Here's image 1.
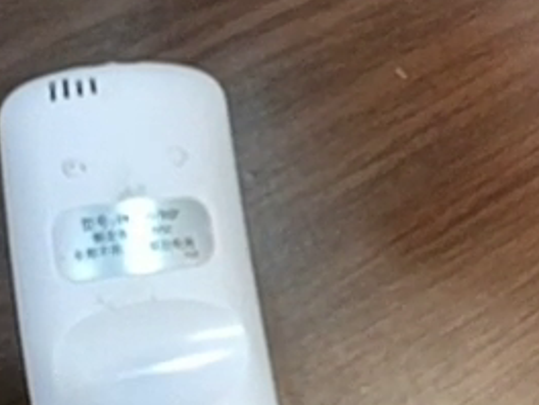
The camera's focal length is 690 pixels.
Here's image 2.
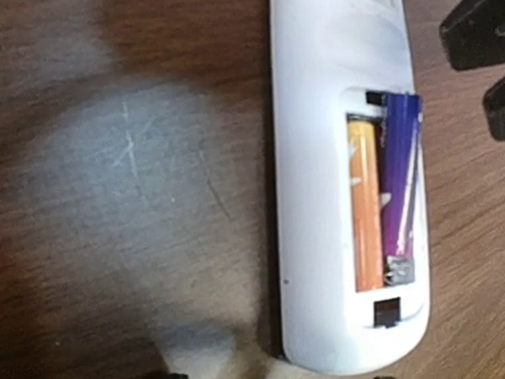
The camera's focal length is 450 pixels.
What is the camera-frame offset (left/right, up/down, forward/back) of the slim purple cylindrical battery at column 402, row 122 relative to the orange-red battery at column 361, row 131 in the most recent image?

right: 1.2 centimetres, up: 0.3 centimetres and forward: 0.2 centimetres

